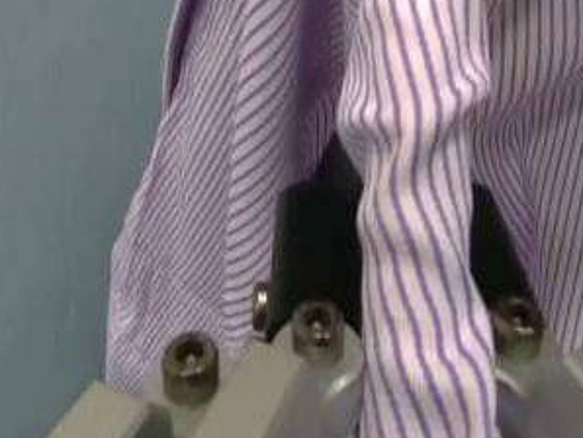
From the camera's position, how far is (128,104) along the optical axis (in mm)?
654

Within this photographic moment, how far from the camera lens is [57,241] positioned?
1.939 ft

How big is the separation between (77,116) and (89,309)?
145mm

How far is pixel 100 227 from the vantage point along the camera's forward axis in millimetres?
635

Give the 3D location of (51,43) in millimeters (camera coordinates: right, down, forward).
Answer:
(-213, -117, 564)

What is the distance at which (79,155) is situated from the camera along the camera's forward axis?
60.2cm

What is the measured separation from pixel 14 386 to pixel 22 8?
0.246m

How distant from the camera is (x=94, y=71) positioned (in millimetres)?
610

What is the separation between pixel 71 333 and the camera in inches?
24.36

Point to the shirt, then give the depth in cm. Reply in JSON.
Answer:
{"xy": [415, 155], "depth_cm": 9.6}

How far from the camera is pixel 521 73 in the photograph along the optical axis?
154 millimetres

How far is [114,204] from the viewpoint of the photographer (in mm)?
648

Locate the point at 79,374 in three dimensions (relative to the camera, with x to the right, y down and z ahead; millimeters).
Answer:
(-208, 114, 633)
